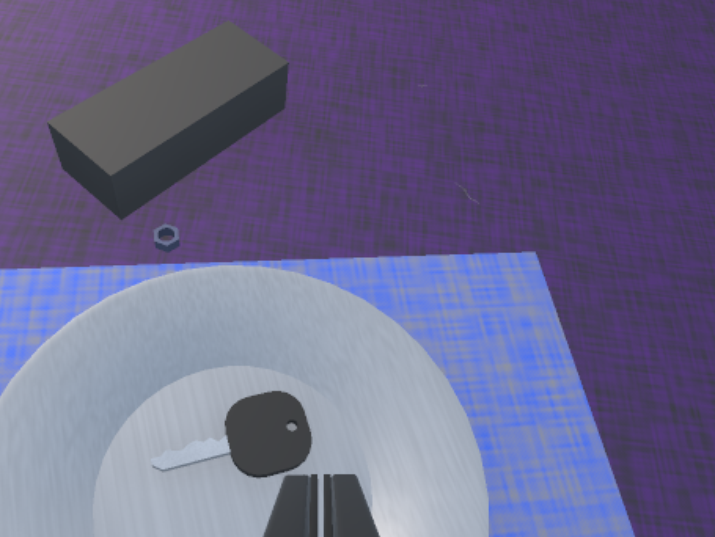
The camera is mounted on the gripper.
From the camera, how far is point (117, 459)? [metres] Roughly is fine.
approx. 0.20 metres

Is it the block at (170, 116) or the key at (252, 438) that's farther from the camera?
the block

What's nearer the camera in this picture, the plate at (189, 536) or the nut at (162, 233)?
the plate

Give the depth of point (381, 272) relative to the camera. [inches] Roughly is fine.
approx. 11 inches

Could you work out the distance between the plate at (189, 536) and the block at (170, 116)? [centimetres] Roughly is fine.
approx. 16 centimetres

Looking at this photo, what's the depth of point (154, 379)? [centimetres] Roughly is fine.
approx. 22 centimetres

